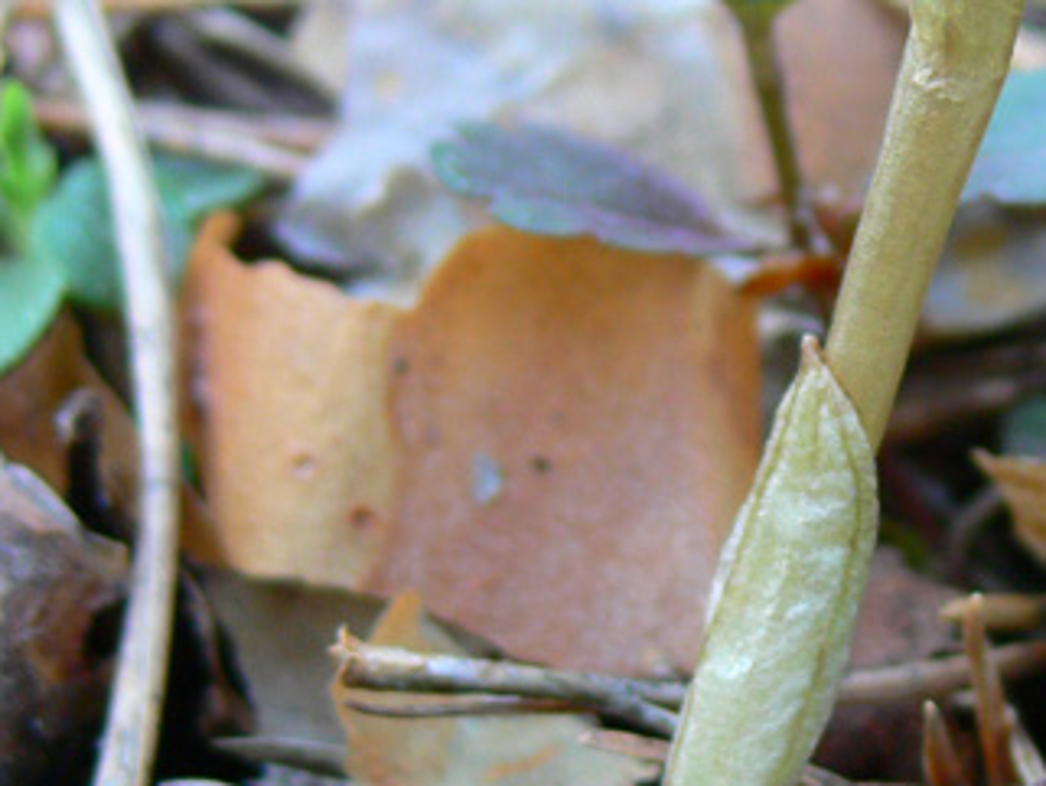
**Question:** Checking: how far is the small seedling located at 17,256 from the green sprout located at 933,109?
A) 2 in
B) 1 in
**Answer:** A

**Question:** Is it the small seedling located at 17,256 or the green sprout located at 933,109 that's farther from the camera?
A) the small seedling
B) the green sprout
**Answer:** A

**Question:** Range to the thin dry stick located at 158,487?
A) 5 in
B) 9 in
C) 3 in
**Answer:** A

